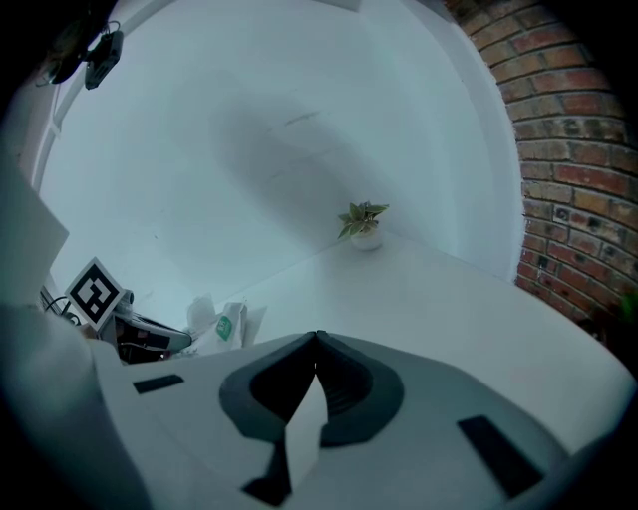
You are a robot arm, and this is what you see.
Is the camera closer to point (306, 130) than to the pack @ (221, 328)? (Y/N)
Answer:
N
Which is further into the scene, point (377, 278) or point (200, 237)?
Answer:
point (200, 237)
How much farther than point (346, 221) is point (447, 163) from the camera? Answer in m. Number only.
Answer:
0.062
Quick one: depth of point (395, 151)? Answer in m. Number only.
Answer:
0.303
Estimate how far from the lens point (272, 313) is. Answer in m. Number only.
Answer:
0.228
